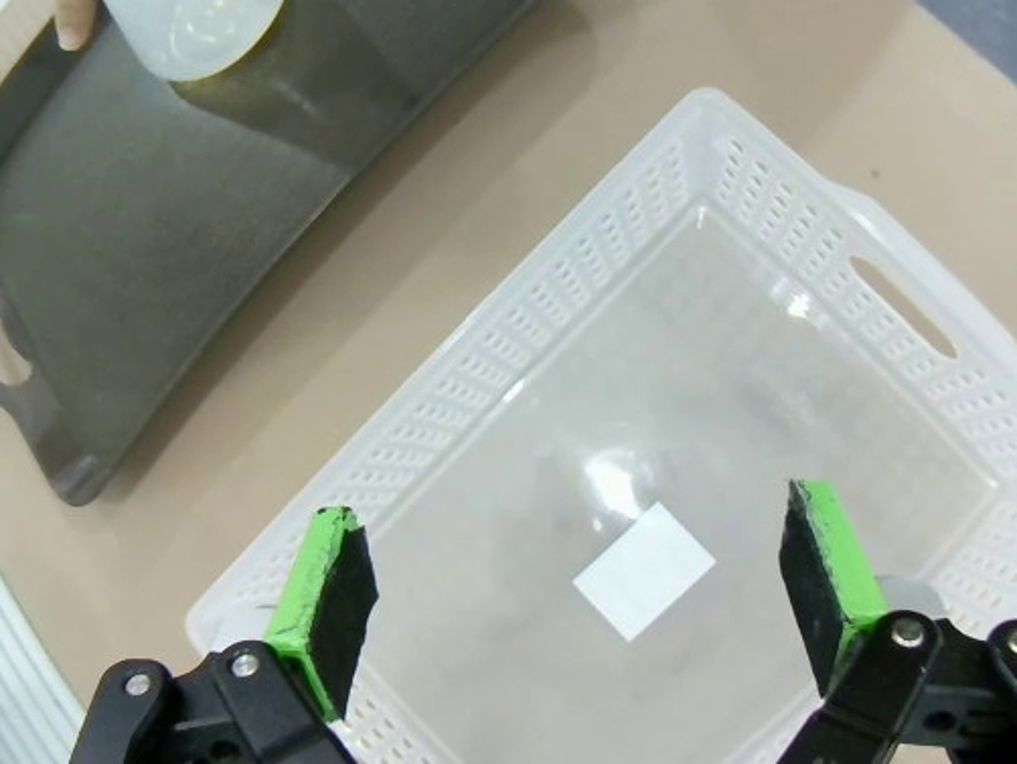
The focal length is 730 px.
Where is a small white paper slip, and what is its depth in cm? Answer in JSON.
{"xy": [651, 568], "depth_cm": 30.0}
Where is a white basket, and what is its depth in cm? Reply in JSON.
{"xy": [714, 240], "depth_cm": 31.3}
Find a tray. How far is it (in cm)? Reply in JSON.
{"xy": [120, 205], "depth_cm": 36.4}
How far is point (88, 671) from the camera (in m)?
0.34
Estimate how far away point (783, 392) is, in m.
0.30
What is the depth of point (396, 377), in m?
0.33
